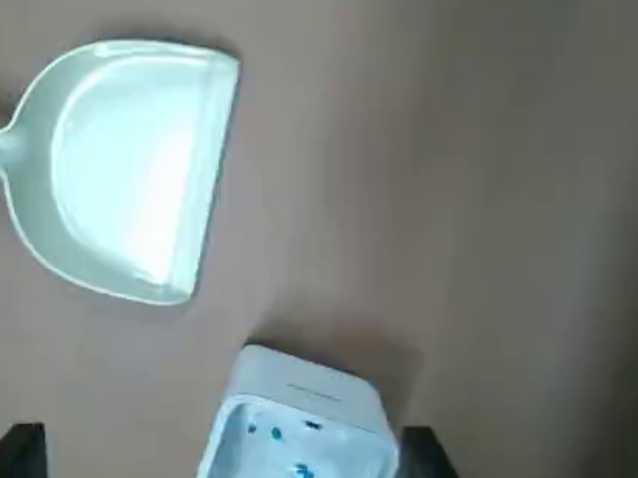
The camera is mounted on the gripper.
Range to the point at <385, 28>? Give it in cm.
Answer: 52.7
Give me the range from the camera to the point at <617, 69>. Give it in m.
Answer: 0.546
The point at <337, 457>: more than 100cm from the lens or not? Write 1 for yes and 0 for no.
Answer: 0
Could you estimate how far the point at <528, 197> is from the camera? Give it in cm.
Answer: 56.7
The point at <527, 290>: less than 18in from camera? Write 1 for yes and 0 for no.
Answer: 0
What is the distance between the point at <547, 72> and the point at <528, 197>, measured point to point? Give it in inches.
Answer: 4.4
